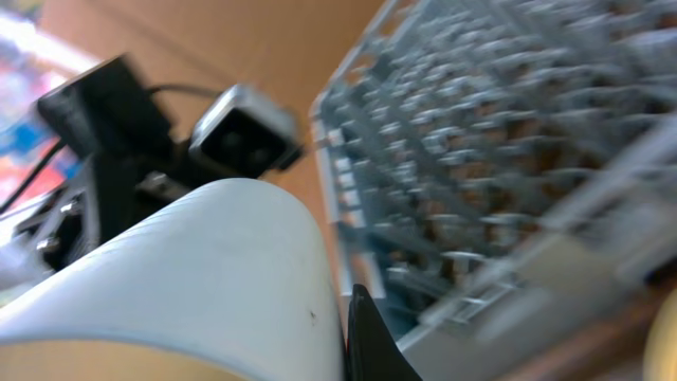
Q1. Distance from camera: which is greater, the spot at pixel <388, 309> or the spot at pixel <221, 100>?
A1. the spot at pixel <388, 309>

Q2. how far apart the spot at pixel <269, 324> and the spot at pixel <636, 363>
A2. approx. 25 cm

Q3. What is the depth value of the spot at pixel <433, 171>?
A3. approx. 40 cm

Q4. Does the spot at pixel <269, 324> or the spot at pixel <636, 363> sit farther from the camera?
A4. the spot at pixel <636, 363>

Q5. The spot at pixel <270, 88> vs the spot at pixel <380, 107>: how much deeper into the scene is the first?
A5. approx. 23 cm

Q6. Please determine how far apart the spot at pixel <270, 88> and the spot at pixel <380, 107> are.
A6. approx. 33 cm

